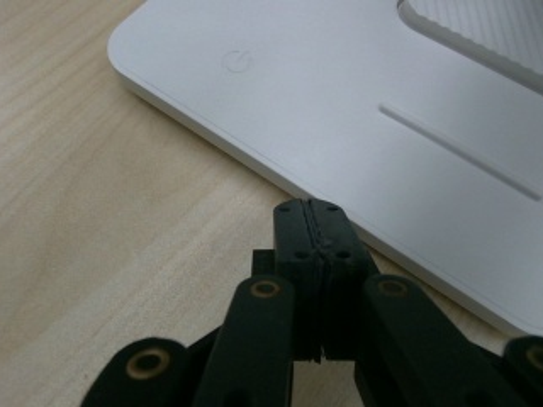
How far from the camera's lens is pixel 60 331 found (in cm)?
9.9

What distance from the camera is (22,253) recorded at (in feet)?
0.35

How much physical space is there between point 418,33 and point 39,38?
0.14 m

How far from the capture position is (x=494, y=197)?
0.11 m

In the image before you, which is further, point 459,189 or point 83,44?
point 83,44

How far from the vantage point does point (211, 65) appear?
0.12 m

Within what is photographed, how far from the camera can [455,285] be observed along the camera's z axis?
0.326 ft

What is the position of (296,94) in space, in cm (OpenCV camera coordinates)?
(0.8, -3.6, 11.9)

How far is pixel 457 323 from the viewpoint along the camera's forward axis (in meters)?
0.10

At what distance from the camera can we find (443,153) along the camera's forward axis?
4.44 inches

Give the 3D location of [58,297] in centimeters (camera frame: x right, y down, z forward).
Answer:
(-5.9, 2.6, 10.2)

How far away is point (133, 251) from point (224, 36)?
79mm

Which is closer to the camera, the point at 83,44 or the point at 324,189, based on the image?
the point at 324,189

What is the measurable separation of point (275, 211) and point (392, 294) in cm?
4.0

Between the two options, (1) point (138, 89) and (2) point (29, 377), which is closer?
(2) point (29, 377)

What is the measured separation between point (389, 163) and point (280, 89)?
42 millimetres

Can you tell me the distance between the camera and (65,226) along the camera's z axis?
0.363 feet

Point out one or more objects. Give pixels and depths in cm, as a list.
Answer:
- power symbol (235, 60): 12.3 cm
